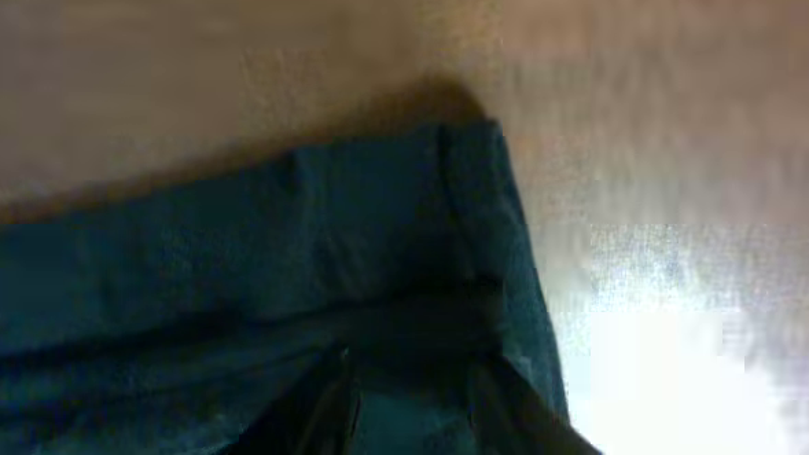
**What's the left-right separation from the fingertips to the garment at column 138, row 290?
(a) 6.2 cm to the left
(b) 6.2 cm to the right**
a

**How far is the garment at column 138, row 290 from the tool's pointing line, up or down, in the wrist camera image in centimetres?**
1.2 cm up

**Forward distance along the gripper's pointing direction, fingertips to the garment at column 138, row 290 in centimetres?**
1.2 cm

